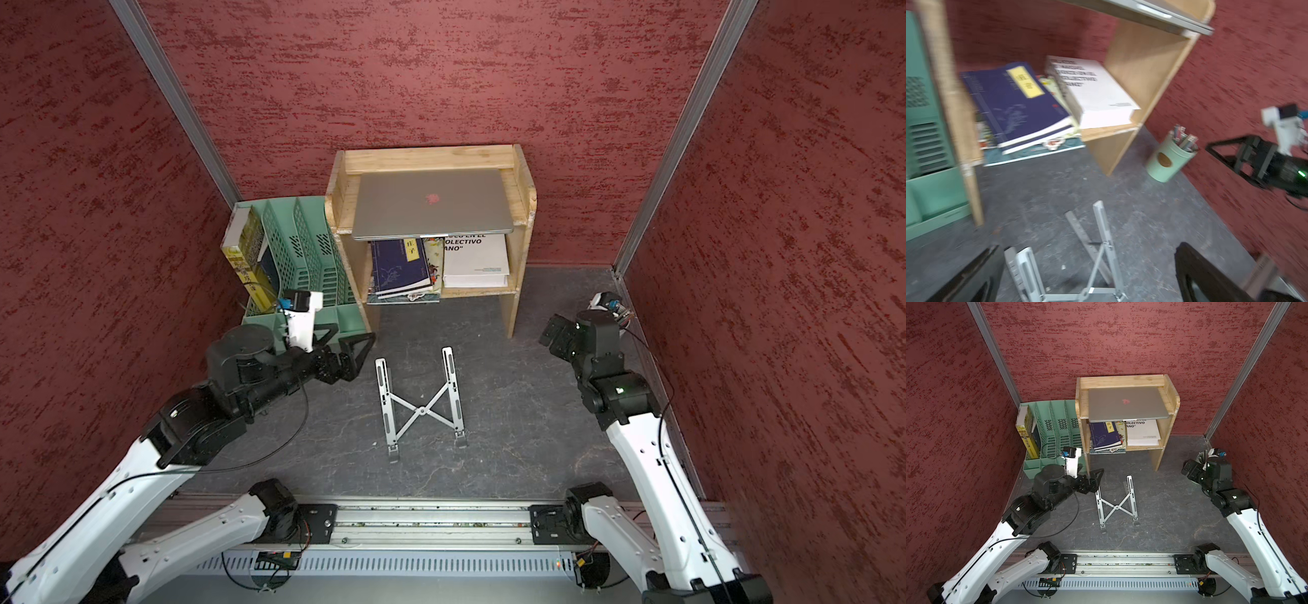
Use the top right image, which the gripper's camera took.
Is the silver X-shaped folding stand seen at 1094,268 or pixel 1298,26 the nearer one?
the silver X-shaped folding stand seen at 1094,268
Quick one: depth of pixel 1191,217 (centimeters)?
~65.3 cm
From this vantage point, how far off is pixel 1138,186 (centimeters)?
~64.8 cm
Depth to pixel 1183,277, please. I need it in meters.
~0.092 m
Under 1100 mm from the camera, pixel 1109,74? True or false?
true
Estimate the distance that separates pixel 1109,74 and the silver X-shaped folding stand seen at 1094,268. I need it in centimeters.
~43.6 cm
